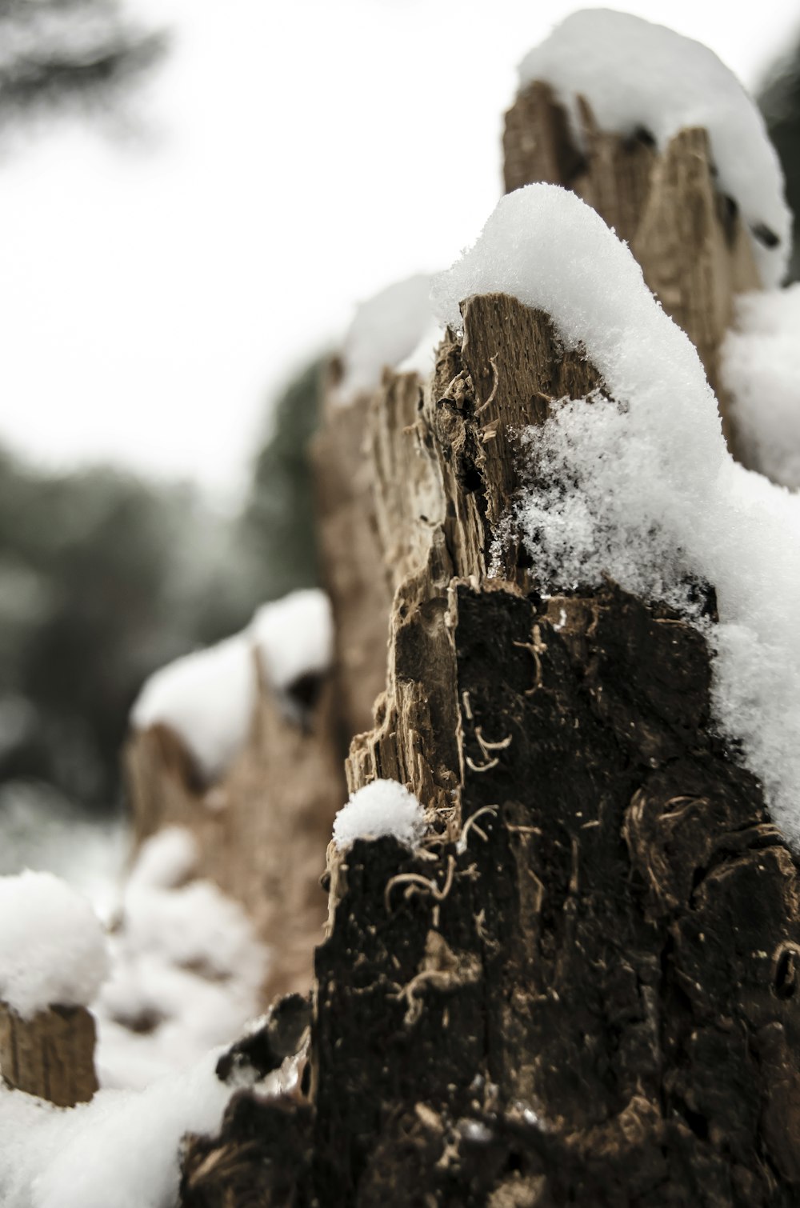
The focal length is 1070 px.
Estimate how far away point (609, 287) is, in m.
0.276
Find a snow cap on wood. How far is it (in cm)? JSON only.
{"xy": [667, 106], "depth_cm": 39.2}
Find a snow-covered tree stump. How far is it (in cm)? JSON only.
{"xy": [254, 818], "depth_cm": 56.1}
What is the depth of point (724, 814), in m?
0.254
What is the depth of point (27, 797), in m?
0.839
